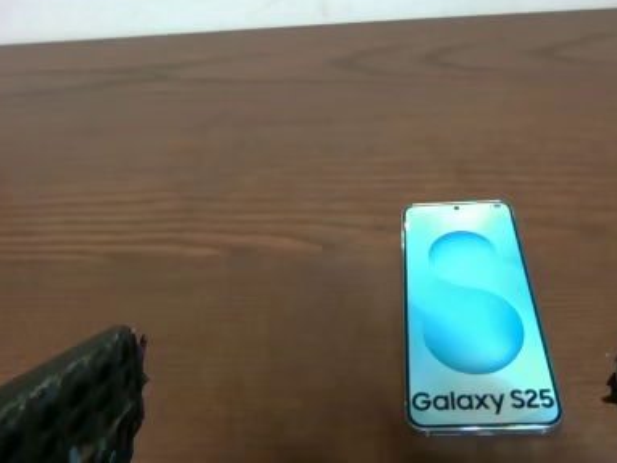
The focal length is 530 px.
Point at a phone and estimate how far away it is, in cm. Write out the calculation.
Location: (479, 365)
Edges: (406, 319), (536, 317)
Size in pixels = sqrt((536 - 406)^2 + (319 - 317)^2) = 130 px
Actual size ≈ 6.7 cm
Distance from the camera = focal length * actual size / size in pixels = 530 * 6.7 / 130 = 27.3 cm
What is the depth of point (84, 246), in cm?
34.1
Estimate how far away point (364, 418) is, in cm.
24.2
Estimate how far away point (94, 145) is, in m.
0.433
